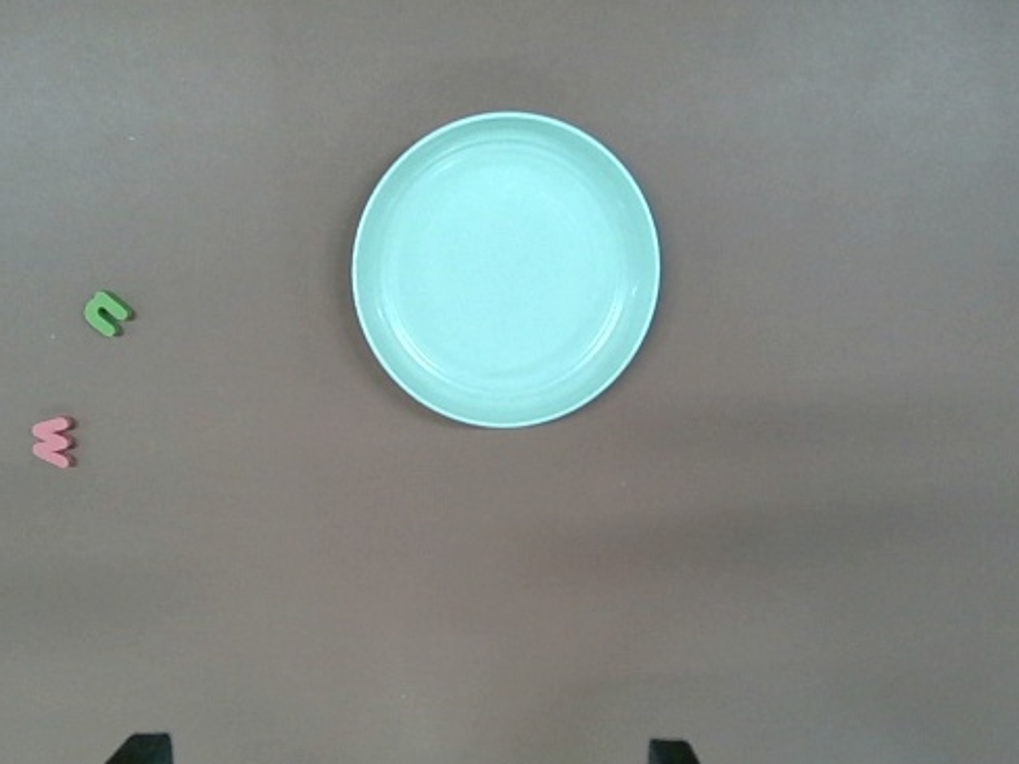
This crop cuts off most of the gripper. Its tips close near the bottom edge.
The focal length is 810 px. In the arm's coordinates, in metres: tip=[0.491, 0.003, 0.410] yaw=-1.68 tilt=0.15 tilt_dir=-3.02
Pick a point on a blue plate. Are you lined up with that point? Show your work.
Blue plate: at (504, 243)
Spot straight below the gripper: (428, 403)
Offset right in the image ~ 0.051 m
Offset up in the image ~ 0.103 m
Image right, in the arm's axes = (cos(yaw), sin(yaw)) = (cos(-1.68), sin(-1.68)) = (-0.109, -0.994)
Image up, in the arm's axes = (-sin(yaw), cos(yaw)) = (0.994, -0.109)
Move = offset right * image right + offset up * image up = 0.051 * (-0.109, -0.994) + 0.103 * (0.994, -0.109) = (0.097, -0.062) m
Target = tip + move = (0.491, 0.003) + (0.097, -0.062) = (0.588, -0.059) m
Length of the move = sqrt(0.097**2 + (-0.062)**2) = 0.115 m
Lined up (within 0.02 m)? 0.115 >= 0.02, so no
